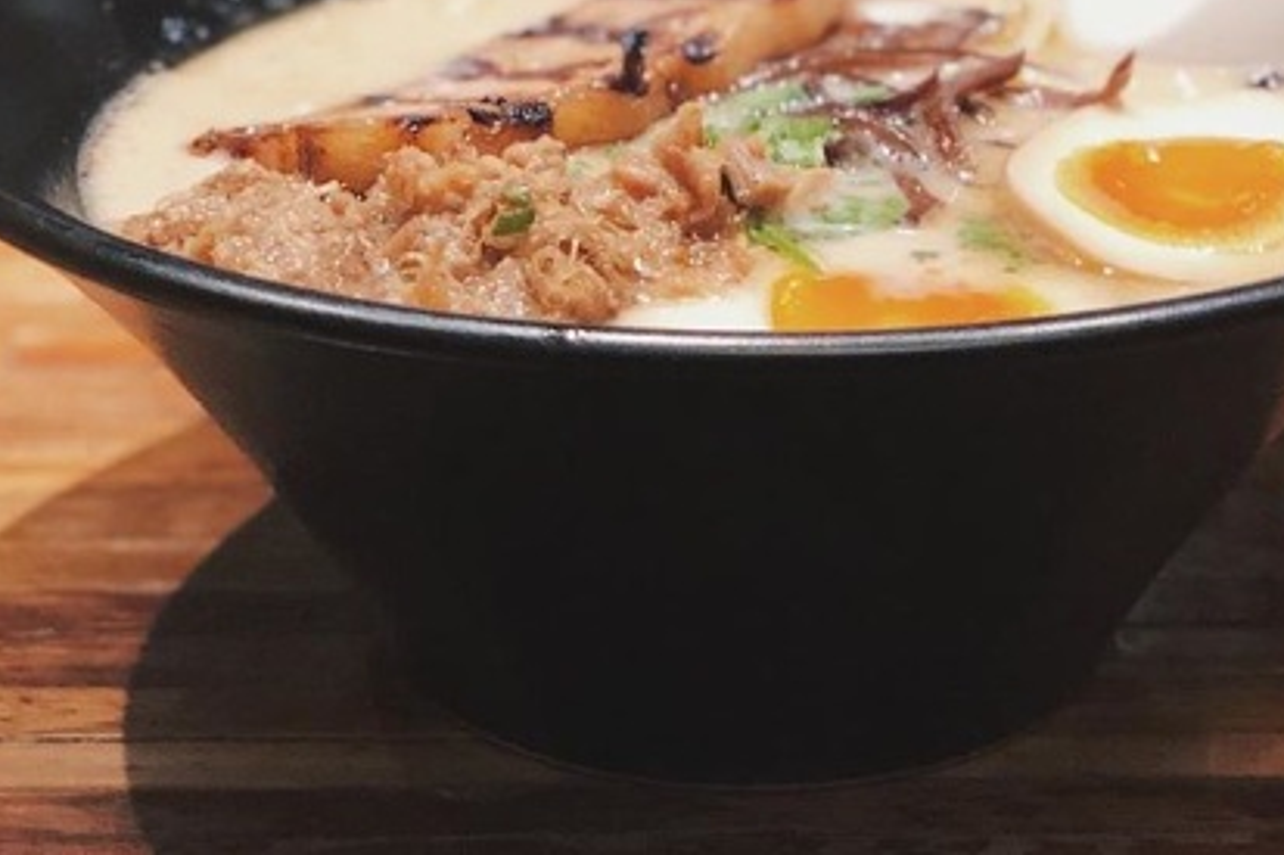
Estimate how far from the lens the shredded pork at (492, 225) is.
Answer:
approx. 52.3 cm
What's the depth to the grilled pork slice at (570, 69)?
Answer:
approx. 57.3 cm
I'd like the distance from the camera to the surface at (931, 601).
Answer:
approx. 49.9 cm
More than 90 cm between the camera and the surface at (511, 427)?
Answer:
nope
